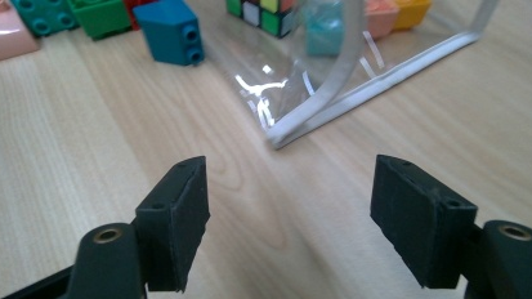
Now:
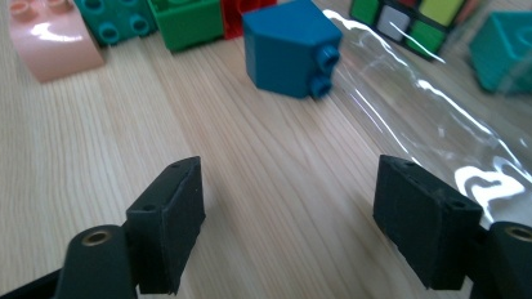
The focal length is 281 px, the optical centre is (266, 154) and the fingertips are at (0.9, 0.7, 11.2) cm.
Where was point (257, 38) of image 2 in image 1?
[143, 23]
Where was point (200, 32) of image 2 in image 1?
[112, 24]
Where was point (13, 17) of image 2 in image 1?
out of view
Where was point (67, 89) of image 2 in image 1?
[9, 67]
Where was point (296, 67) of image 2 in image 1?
[173, 42]
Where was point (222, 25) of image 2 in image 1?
[129, 19]
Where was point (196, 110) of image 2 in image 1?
[108, 75]
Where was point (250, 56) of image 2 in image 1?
[144, 36]
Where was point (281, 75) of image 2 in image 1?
[166, 49]
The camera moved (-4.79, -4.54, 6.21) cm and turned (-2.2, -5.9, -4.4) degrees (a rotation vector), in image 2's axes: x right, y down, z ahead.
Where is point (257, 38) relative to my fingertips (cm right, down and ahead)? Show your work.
Match in image 1: (143, 23)
Lens distortion: small
Without the rotation = (143, 23) rotated by (2.2, 5.9, 4.4) degrees = (185, 7)
Parallax in x = 185 - 257 = -72 px
Pixels from centre = 185 - 266 = -81 px
Depth = (focal length * move right - pixels from centre * move ahead) / parallax = (281 * (-4.79) - (-81) * 6.21) / (-72) = (-1345.99 - (-503.01)) / (-72) = -842.98 / (-72) = 11.7 cm
Right of the camera = (x - centre x) * depth / focal length = (257 - 266) * 11.7 / 281 = -0.4 cm
Down from the camera = (y - centre y) * depth / focal length = (38 - 154) * 11.7 / 281 = -4.8 cm
Offset = (right, down, depth) - fingertips = (-0.4, -4.8, 11.7) - (0.9, 0.7, 11.2) = (-1.3, -5.5, 0.5) cm
Between the fingers? no
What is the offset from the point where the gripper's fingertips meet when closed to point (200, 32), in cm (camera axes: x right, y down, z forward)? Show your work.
Match in image 1: (112, 24)
Lens distortion: small
Without the rotation = (112, 24) rotated by (2.2, 5.9, 4.4) degrees = (156, 7)
Parallax in x = 156 - 200 = -44 px
Pixels from centre = 156 - 266 = -110 px
Depth = (focal length * move right - pixels from centre * move ahead) / parallax = (281 * (-4.79) - (-110) * 6.21) / (-44) = (-1345.99 - (-683.1)) / (-44) = -662.89 / (-44) = 15.1 cm
Right of the camera = (x - centre x) * depth / focal length = (200 - 266) * 15.1 / 281 = -3.5 cm
Down from the camera = (y - centre y) * depth / focal length = (32 - 154) * 15.1 / 281 = -6.6 cm
Offset = (right, down, depth) - fingertips = (-3.5, -6.6, 15.1) - (0.9, 0.7, 11.2) = (-4.4, -7.3, 3.9) cm
Between the fingers? no
